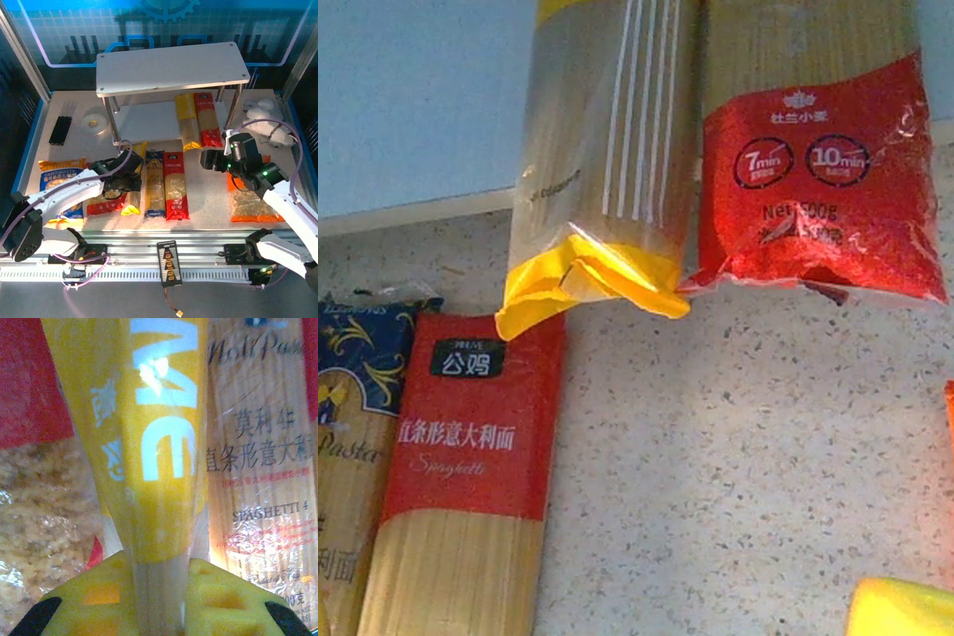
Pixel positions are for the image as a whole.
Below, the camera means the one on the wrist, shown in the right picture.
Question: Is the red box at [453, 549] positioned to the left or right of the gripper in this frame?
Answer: Left

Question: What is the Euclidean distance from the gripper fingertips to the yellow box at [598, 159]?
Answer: Roughly 18.7 centimeters

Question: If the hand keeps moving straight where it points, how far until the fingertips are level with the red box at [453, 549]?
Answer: Roughly 15.4 centimeters

